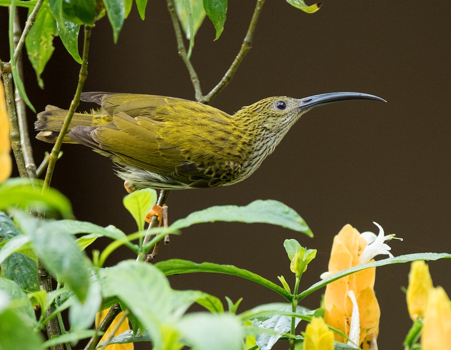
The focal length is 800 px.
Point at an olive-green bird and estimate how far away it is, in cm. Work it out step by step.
Pixel: (180, 135)
Opposite edges: (37, 137), (383, 100)
Size in the image = √((383 − 37)² + (137 − 100)²) = 348 px
Physical size ≈ 17.5 cm
Distance = focal length × physical size / size in the image = 800 × 17.5 / 348 = 40.2 cm
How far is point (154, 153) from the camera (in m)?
0.40
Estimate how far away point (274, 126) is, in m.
0.45
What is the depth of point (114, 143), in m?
0.39
